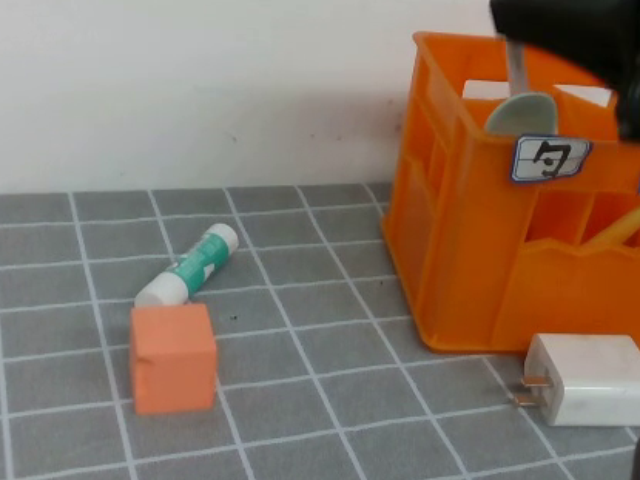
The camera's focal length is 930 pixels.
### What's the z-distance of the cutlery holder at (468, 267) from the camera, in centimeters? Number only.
48.1

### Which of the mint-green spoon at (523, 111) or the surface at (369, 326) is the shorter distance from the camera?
mint-green spoon at (523, 111)

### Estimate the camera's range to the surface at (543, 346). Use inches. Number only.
18.9

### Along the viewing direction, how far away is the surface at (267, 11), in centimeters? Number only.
59.7

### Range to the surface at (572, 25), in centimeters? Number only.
36.3

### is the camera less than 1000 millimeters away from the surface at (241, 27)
yes

